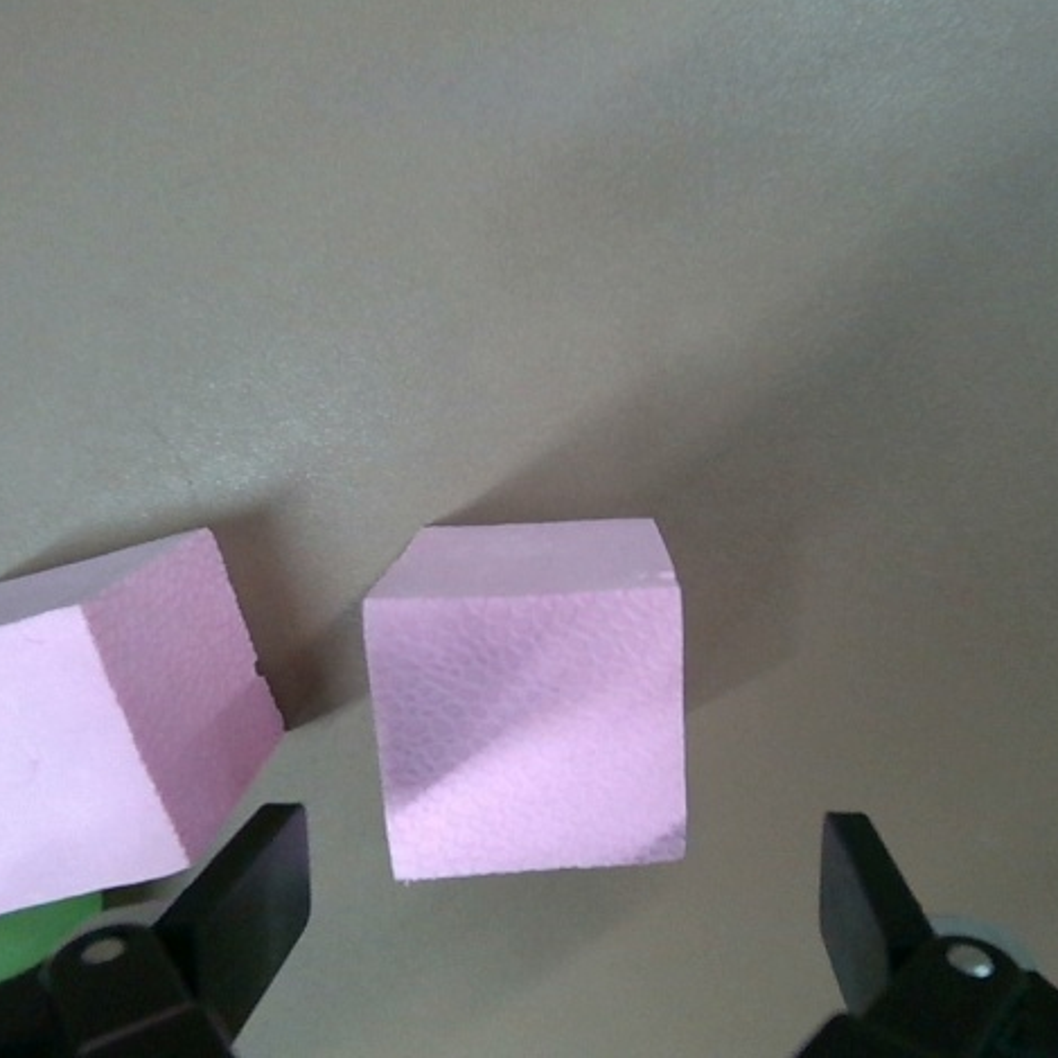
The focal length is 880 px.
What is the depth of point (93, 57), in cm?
19.6
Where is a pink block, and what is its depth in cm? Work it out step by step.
Position in the image: (533, 700)
Opposite edges: (373, 708), (682, 686)
Size in pixels = sqrt((682 - 373)^2 + (708 - 686)^2) = 310 px
True size ≈ 6.0 cm
Distance = focal length * true size / size in pixels = 880 * 6.0 / 310 = 17.0 cm
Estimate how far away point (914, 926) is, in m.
0.115
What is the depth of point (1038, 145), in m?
0.212
